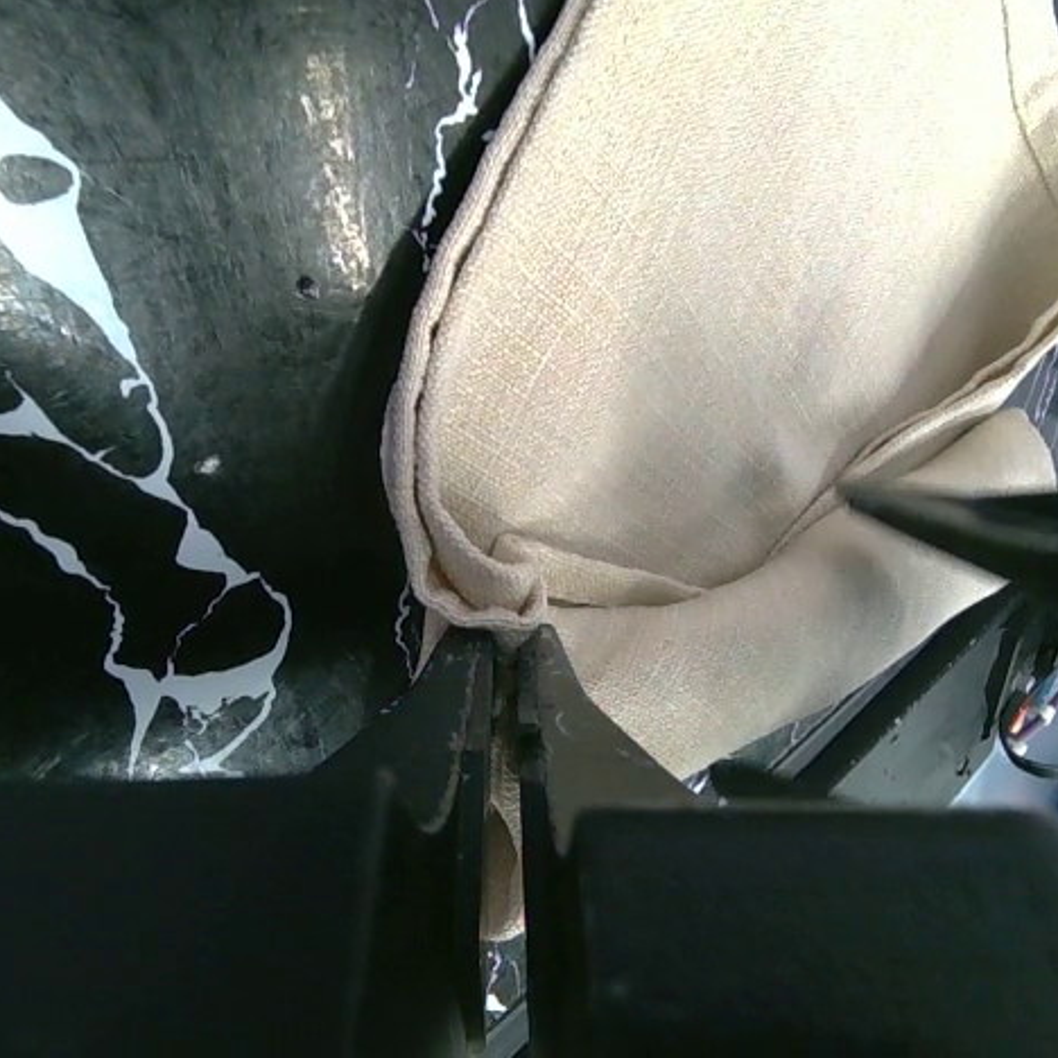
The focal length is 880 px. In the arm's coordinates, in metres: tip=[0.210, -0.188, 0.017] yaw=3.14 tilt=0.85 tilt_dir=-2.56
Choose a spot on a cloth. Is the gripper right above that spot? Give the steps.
Cloth: at (769, 238)
Spot straight below the gripper: (476, 617)
Gap right in the image: about 0.077 m
Gap up in the image: about 0.058 m
Image right, in the arm's axes = (cos(yaw), sin(yaw)) = (cos(3.14), sin(3.14)) = (-1.000, 0.002)
Image up, in the arm's axes = (-sin(yaw), cos(yaw)) = (-0.002, -1.000)
Move = gap right * image right + gap up * image up = 0.077 * (-1.000, 0.002) + 0.058 * (-0.002, -1.000) = (-0.077, -0.058) m
Target = tip + move = (0.210, -0.188) + (-0.077, -0.058) = (0.133, -0.246) m
Distance to move = sqrt((-0.077)^2 + (-0.058)^2) = 0.096 m
Lined up (within 0.02 m)? 0.096 >= 0.02, so no
